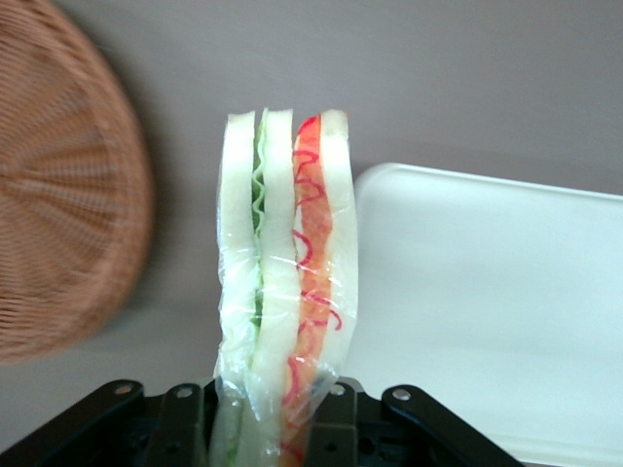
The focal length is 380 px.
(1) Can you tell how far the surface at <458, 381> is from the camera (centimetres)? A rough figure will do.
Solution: roughly 35 centimetres
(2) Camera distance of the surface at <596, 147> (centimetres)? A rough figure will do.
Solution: roughly 30 centimetres
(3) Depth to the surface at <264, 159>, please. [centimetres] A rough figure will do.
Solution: roughly 12 centimetres
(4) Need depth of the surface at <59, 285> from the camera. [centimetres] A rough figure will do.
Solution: roughly 32 centimetres
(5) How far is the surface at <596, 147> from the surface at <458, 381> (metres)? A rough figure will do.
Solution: roughly 0.23 metres
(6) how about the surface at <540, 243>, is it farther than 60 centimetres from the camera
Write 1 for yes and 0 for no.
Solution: 0
